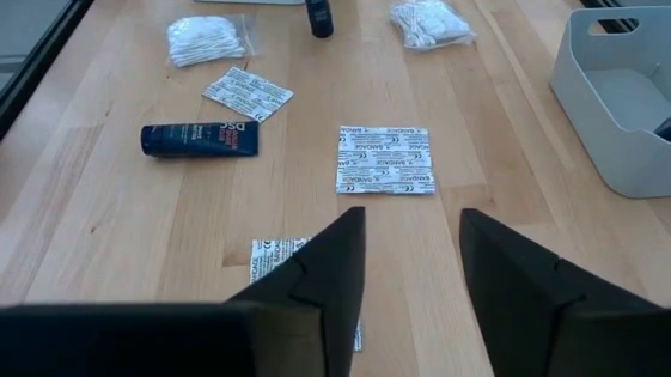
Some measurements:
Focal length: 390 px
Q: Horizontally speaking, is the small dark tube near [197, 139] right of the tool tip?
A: nope
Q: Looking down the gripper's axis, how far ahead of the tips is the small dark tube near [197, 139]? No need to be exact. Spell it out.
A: two hundred fifty-three millimetres
